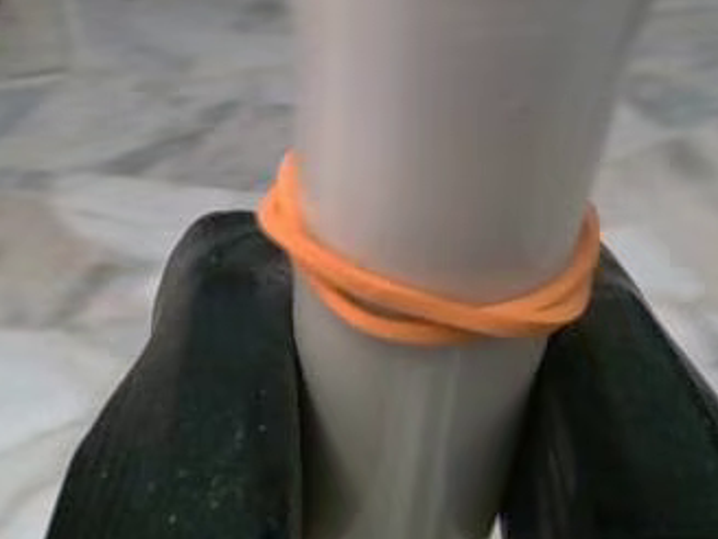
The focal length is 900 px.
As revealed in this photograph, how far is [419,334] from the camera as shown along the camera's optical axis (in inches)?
2.45

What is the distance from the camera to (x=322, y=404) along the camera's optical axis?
0.072 m

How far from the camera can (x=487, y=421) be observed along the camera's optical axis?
2.86 inches

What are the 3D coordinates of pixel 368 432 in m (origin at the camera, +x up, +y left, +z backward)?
(-0.013, -0.001, -0.071)

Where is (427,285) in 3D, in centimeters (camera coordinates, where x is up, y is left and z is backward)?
(-0.1, -0.5, -6.0)

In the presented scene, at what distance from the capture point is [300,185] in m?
0.062

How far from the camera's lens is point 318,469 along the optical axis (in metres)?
0.077

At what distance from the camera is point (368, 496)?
0.253ft

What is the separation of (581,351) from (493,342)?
14 millimetres

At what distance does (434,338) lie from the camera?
0.063 metres

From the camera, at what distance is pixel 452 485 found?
7.7 centimetres

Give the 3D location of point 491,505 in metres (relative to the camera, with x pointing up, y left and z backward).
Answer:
(-0.021, -0.012, -0.085)

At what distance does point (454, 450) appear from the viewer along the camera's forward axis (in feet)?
0.241
